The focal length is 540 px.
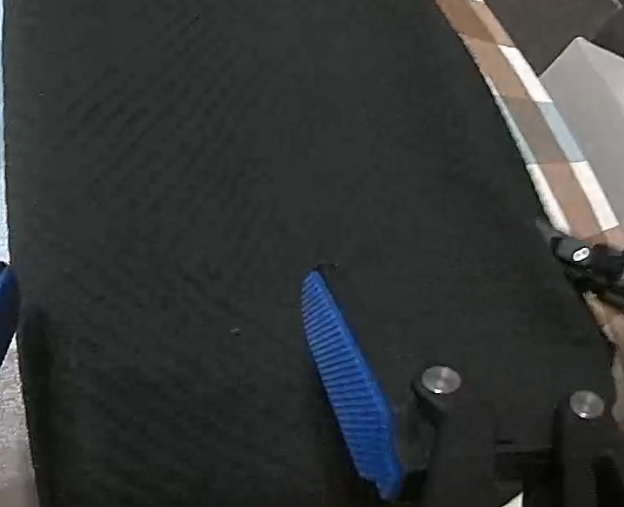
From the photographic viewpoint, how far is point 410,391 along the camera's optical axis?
0.283 feet

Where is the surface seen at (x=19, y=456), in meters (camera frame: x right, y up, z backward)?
(-0.084, -0.068, -0.141)

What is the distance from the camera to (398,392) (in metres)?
0.086

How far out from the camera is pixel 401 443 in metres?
0.077

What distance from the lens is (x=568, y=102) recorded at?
54.5 cm

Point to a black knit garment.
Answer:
[245,127]

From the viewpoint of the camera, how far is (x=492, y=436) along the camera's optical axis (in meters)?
0.076

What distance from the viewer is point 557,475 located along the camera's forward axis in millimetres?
74

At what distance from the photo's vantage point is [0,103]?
183 millimetres

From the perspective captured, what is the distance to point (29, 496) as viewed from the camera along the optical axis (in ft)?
0.452
